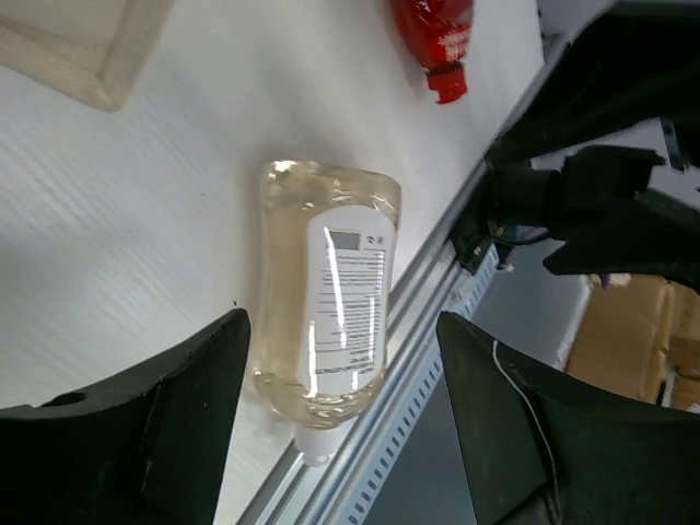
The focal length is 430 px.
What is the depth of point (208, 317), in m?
0.238
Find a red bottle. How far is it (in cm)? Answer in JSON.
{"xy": [433, 26], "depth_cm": 30.4}
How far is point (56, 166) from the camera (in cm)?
17.5
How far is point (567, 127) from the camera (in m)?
0.185
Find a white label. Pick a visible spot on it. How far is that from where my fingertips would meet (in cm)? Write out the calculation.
Where the fingertips would meet: pixel (346, 321), depth ~ 14.9 cm
White label: pixel (351, 240), depth ~ 25.0 cm
Ahead = object depth - fingertip depth = 25.0 - 14.9 = 10.1 cm
Right of the fingertips ~ 0.2 cm
Down from the fingertips ~ -3.5 cm
Distance = sqrt(ahead**2 + right**2 + down**2) = sqrt(10.1**2 + 0.2**2 + (-3.5)**2) = 10.7 cm
